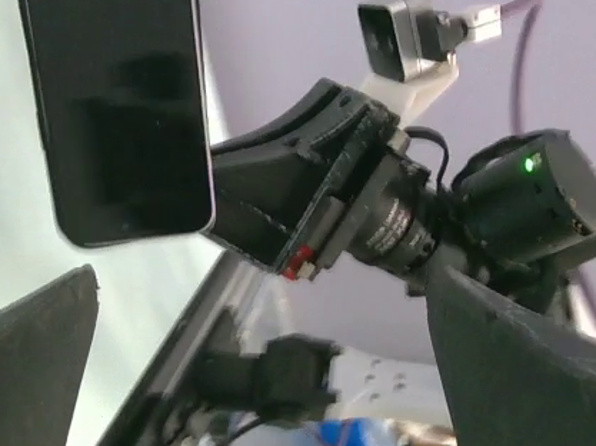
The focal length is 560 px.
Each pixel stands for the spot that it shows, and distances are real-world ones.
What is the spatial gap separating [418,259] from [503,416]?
0.214m

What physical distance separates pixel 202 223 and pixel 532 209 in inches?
6.41

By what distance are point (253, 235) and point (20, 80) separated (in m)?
0.230

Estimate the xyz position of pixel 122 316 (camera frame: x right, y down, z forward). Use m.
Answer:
(-0.155, 0.083, 0.485)

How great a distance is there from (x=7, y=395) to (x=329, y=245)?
0.646 feet

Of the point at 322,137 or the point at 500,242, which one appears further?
the point at 500,242

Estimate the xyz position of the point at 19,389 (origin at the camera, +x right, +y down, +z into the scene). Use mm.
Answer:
(-52, 31, 100)

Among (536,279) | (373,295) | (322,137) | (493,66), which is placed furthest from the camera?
(373,295)

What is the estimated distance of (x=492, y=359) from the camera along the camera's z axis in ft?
0.353

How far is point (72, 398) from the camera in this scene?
0.128m

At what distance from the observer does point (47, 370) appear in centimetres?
11.3

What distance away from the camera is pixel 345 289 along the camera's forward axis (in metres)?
0.906

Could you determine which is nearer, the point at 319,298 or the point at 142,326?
the point at 142,326

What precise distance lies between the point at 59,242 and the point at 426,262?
270mm

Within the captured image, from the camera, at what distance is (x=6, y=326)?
0.099 metres

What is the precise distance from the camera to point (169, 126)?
0.241 m

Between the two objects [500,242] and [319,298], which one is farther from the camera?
[319,298]

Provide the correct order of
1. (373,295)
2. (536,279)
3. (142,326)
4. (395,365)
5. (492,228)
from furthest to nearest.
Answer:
(373,295) > (395,365) > (142,326) > (536,279) > (492,228)

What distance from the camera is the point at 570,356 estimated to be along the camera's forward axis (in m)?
0.089

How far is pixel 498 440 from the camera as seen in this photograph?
10.6 centimetres

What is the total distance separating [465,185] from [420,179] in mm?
25

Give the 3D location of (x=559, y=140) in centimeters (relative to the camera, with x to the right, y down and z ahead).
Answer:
(13.1, -4.1, 28.6)

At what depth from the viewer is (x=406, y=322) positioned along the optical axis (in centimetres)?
90.7
